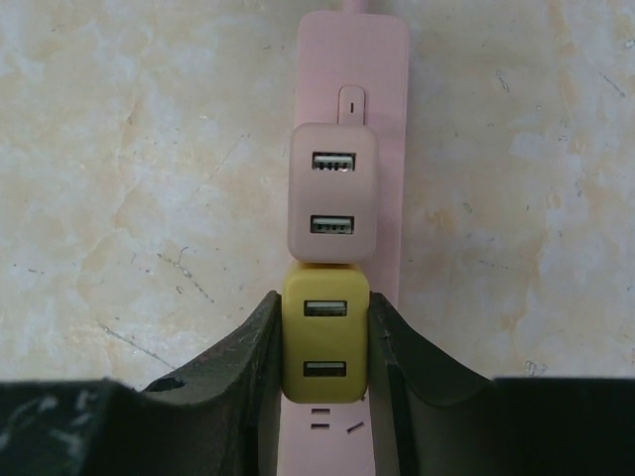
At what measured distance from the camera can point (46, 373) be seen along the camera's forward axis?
192 millimetres

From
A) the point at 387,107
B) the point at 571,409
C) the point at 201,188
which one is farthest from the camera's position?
the point at 201,188

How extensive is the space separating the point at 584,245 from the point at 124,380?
0.226m

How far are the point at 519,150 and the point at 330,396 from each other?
0.487ft

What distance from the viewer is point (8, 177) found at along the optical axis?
0.188 meters

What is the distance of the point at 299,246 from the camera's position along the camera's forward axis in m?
0.123

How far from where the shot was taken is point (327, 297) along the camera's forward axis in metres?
0.123

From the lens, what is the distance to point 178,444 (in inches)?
1.82

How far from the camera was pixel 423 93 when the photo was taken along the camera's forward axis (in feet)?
0.643

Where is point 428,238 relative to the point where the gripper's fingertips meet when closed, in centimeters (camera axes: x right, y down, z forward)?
(4.7, -2.1, 5.0)

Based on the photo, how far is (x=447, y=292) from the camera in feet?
0.659

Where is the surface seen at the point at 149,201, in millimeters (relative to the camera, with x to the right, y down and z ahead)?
(-73, -16, 192)

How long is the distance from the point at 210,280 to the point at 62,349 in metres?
0.071

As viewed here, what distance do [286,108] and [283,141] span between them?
0.57 inches

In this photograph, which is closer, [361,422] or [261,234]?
[361,422]

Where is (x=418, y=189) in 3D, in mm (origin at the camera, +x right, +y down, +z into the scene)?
(47, -22, 198)

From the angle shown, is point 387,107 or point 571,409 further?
point 387,107

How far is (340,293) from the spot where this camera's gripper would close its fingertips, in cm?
2.7

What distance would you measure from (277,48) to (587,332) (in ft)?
0.664

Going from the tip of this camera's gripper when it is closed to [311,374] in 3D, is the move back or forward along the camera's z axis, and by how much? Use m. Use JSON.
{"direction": "back", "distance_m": 0.025}

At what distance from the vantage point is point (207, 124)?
192 millimetres

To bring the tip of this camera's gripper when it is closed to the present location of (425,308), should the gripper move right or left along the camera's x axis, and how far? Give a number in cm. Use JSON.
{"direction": "right", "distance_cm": 4.6}

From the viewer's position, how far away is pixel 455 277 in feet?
0.658

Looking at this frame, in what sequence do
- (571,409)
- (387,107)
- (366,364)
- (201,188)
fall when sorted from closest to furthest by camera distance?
(571,409) < (366,364) < (387,107) < (201,188)

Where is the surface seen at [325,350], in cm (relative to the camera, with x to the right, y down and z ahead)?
(0.3, 3.2, 12.4)

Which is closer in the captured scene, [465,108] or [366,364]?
[366,364]

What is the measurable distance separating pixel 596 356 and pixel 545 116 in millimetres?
123
